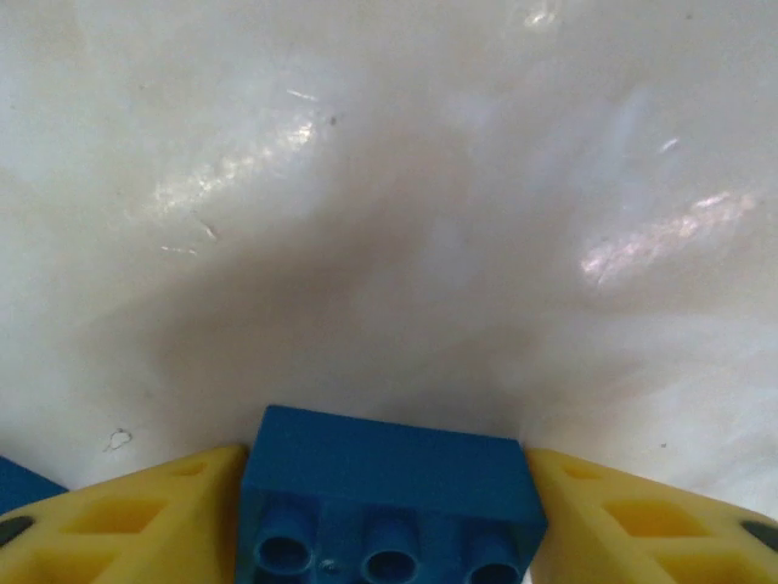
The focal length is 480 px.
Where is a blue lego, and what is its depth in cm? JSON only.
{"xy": [353, 501], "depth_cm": 7.1}
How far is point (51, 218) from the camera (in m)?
0.07
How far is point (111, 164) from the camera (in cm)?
6.9
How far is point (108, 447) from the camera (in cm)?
9.2
